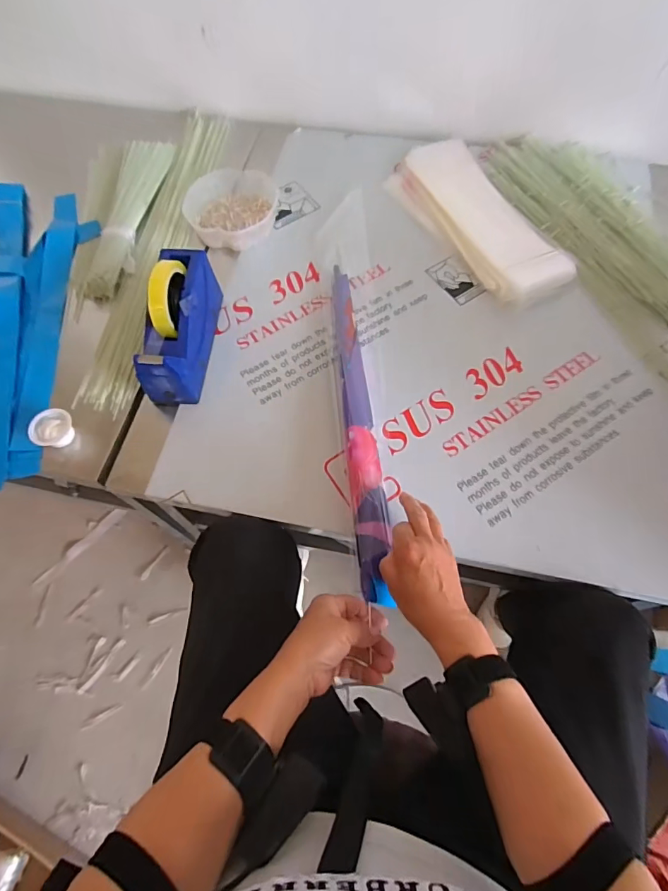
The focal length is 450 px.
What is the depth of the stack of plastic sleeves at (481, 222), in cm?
76.0
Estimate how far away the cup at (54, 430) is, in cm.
62.7
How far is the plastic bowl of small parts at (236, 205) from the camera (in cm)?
77.6
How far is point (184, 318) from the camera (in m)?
0.602
